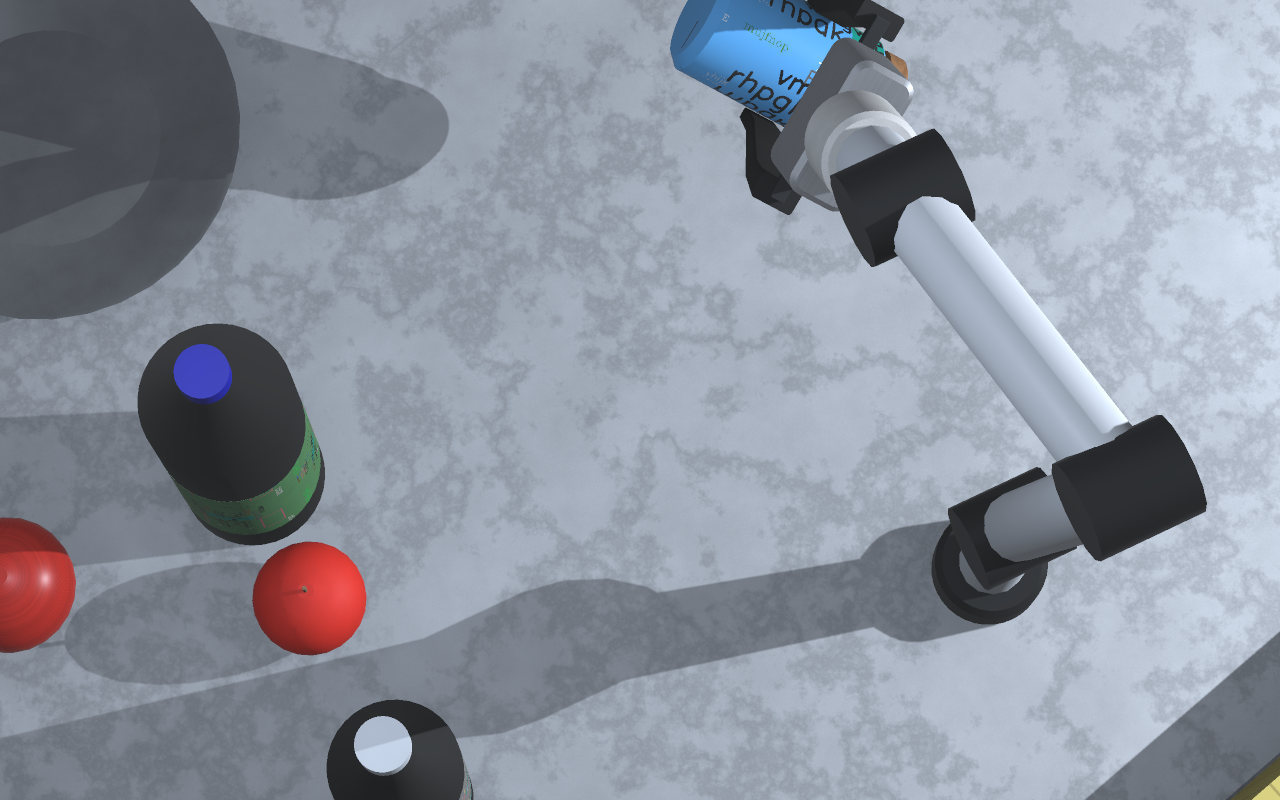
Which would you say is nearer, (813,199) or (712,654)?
(813,199)

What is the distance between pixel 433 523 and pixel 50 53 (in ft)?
1.267

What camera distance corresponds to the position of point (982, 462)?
93.65 inches

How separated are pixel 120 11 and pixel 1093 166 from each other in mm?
620

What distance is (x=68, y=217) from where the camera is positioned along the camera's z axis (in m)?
2.401

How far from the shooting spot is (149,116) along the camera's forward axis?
2415mm

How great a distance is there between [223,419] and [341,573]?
0.231 metres

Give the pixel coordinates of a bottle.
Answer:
(396, 756)

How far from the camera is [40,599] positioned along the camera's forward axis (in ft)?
7.513

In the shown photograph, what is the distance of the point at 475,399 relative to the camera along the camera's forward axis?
2.384 metres

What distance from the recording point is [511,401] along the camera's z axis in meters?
2.384

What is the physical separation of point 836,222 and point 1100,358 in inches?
7.29

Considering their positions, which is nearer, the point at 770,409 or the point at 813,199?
the point at 813,199

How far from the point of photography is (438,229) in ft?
7.893

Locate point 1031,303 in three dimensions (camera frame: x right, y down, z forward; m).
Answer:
(0.194, -0.048, 1.902)

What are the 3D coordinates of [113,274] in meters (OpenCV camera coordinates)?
(-0.326, -0.078, 2.381)

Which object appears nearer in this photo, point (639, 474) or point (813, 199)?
point (813, 199)

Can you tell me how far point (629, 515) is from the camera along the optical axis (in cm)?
237.0
